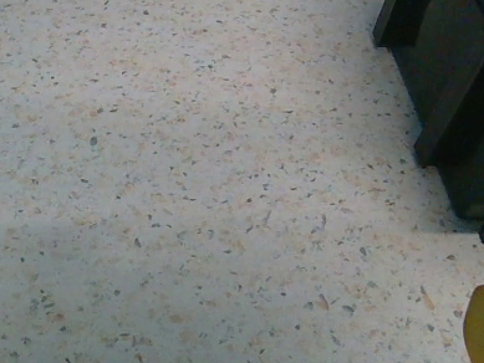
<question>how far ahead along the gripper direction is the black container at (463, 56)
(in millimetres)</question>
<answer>I'd say 124 mm.</answer>
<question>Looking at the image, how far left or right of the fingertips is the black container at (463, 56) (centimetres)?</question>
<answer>Probably 9.7 cm right.</answer>
